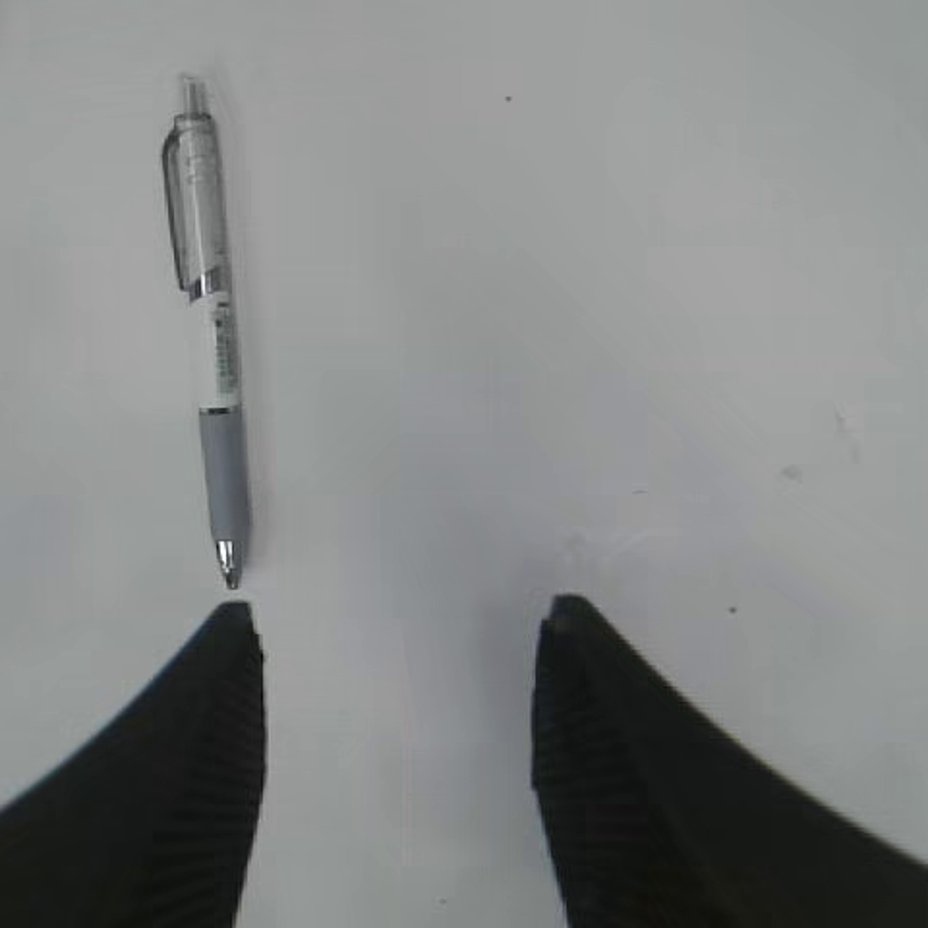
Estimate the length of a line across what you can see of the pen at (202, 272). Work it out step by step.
Actual span ≈ 15.0 cm
Endpoints: (183, 78), (233, 588)
Span in pixels = √((233 − 183)² + (588 − 78)²) = 512 px
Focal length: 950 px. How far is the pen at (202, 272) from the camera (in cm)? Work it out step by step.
Depth = focal length × actual span / span in pixels = 950 × 15.0 / 512 = 27.8 cm
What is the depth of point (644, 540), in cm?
28.0
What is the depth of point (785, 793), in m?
0.077
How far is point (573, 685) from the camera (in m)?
0.098
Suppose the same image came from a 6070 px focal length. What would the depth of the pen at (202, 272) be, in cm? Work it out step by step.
Depth = focal length × actual span / span in pixels = 6070 × 15.0 / 512 = 177.8 cm
